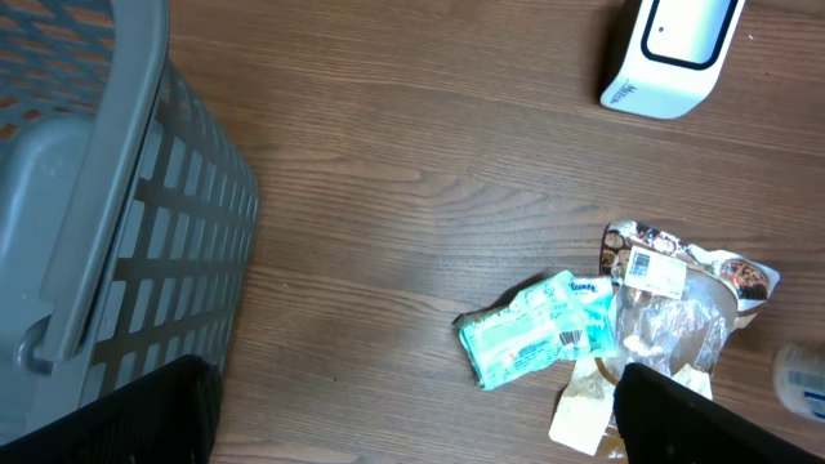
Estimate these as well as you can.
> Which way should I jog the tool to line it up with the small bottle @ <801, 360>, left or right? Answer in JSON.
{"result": "right"}
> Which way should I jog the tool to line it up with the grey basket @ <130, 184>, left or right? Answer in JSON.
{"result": "left"}
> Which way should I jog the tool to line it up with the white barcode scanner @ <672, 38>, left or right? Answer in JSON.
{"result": "right"}
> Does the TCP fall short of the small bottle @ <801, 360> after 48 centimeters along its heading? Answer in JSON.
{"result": false}
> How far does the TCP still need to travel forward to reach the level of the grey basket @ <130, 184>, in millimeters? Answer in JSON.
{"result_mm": 78}
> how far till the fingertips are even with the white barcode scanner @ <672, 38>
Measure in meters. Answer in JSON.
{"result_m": 0.345}
